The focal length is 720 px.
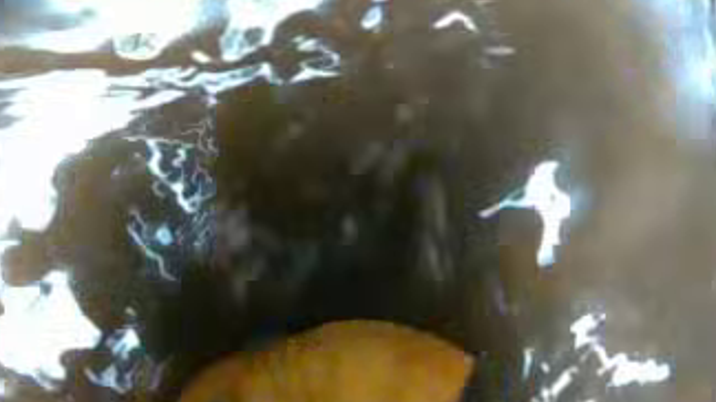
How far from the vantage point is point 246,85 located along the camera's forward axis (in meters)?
0.095

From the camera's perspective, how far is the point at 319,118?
0.096 meters

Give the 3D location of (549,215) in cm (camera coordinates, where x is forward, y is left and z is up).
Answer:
(10.1, -2.6, -0.2)

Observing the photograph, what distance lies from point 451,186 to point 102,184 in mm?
47

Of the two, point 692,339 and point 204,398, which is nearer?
point 204,398

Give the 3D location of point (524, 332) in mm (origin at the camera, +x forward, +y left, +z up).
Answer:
(102, -23, -18)

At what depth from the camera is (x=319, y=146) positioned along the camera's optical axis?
0.096 metres

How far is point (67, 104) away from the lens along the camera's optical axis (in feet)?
0.320

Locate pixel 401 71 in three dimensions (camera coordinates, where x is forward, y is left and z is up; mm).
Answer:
(97, -6, 17)

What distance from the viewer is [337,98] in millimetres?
96

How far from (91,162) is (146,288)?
0.019 meters

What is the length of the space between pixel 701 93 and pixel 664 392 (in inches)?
1.76

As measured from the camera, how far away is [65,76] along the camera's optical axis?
3.84 inches

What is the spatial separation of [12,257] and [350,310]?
46 mm

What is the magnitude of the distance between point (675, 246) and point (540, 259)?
0.88 inches

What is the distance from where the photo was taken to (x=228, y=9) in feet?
0.311

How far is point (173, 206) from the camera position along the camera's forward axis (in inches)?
3.73

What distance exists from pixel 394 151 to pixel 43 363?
2.19 inches

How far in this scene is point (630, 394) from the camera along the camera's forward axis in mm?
108
